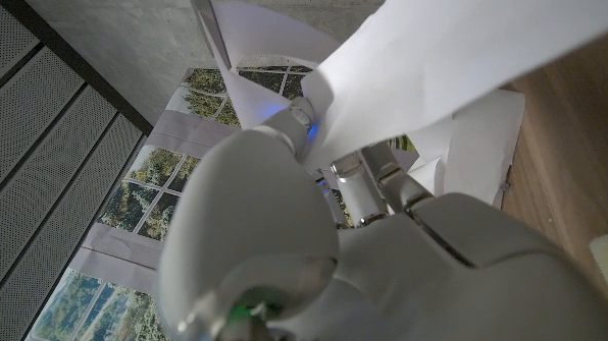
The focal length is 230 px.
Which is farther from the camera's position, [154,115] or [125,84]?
[154,115]

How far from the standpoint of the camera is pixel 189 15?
2.815 feet

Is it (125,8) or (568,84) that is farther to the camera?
(125,8)

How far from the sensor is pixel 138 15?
898 mm

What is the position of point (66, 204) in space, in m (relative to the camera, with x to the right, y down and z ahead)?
(-1.171, 0.153, 1.140)

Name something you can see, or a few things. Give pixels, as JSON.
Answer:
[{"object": "paper", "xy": [465, 45]}]

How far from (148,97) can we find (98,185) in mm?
529

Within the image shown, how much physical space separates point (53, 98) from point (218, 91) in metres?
0.851

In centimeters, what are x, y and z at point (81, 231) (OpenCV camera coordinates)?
(-116.9, 29.6, 120.8)

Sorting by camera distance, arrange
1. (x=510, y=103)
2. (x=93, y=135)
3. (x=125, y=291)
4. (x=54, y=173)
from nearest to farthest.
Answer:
(x=510, y=103) < (x=125, y=291) < (x=54, y=173) < (x=93, y=135)

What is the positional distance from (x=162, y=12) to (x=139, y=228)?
0.757 meters

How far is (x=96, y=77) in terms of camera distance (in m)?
1.210

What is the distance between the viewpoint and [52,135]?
106.9 centimetres

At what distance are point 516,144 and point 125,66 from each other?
59.13 inches

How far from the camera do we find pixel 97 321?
18.23 inches

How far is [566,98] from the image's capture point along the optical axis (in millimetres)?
215

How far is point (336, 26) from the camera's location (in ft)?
2.593

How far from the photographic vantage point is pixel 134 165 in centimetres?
65.2
